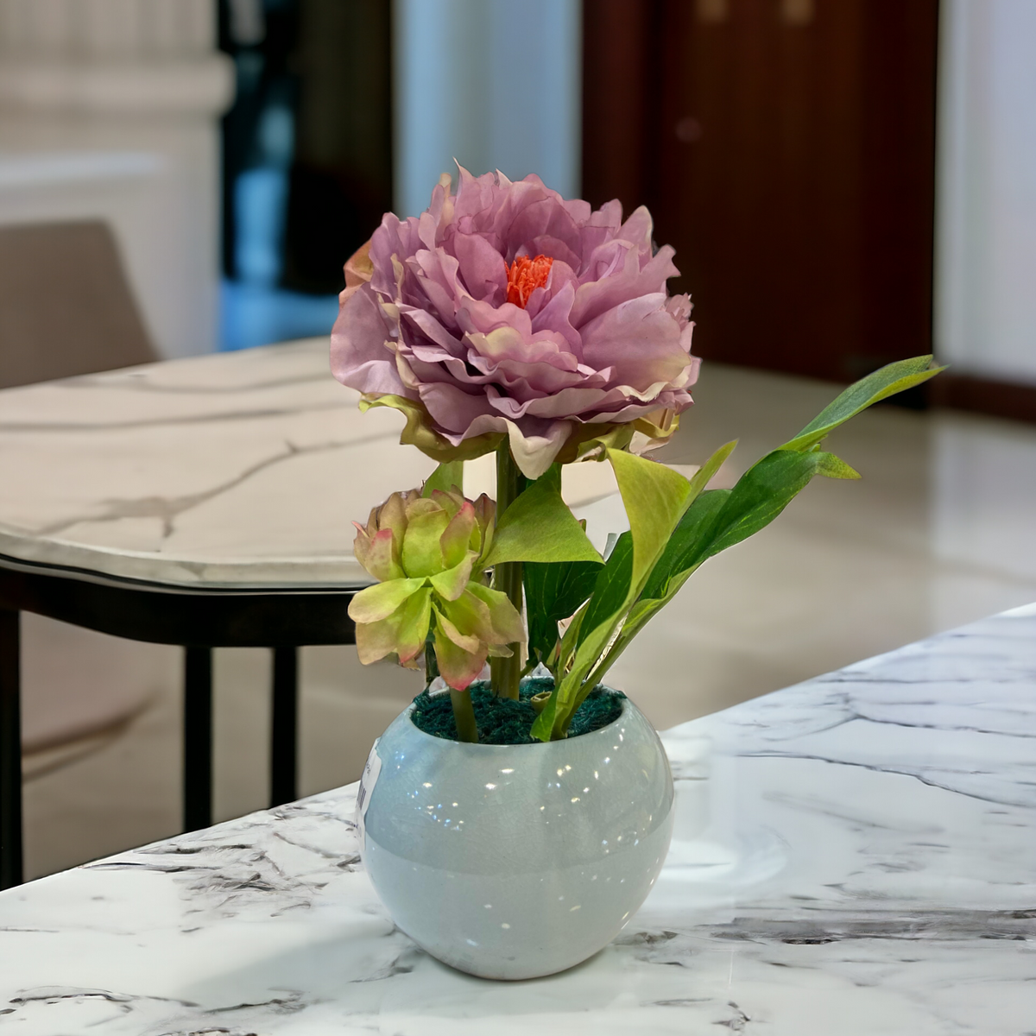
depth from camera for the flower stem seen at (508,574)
79.5 cm
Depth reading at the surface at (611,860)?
79.1 cm
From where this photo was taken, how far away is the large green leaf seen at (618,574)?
80.5 cm
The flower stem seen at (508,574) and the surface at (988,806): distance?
32.2 cm
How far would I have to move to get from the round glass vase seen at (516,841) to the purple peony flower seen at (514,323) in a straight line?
19.6 cm
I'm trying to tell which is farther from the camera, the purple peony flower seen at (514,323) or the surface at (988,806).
The surface at (988,806)
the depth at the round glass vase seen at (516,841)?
77.5 cm
